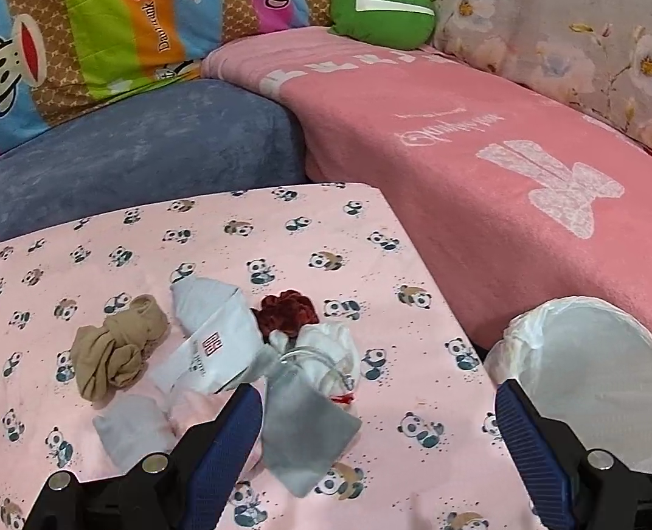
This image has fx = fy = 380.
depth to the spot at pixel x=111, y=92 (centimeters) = 75.9
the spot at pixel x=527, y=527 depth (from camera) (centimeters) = 19.8
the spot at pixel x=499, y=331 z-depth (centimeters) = 48.9
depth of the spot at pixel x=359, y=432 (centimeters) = 26.4
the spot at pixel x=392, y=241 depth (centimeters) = 42.8
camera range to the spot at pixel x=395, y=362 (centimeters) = 31.1
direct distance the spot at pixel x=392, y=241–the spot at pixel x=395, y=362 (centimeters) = 16.3
